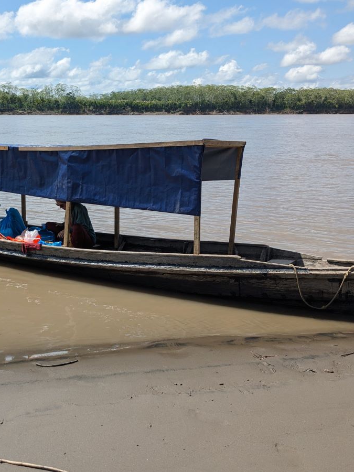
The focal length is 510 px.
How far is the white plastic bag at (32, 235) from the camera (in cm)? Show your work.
Edge pixels: (21, 235), (40, 235)
Actual size ≈ 32.1 cm
Size in the image = 40 - 21 = 19 px
Distance = focal length * actual size / size in the image = 510 * 32.1 / 19 = 861.6 cm
